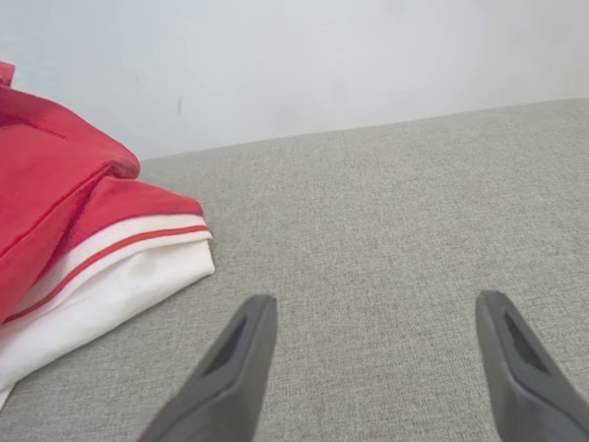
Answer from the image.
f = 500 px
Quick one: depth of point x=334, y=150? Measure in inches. About 15.8 inches from the camera.
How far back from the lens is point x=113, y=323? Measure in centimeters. Point x=113, y=323 sits about 24.5 centimeters away.
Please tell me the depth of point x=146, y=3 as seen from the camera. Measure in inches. I'd estimate 22.7 inches.
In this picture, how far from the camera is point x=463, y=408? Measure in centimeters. 17.2 centimeters from the camera.
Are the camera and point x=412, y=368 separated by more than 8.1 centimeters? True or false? true
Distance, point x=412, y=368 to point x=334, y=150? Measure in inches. Estimated: 9.4 inches.
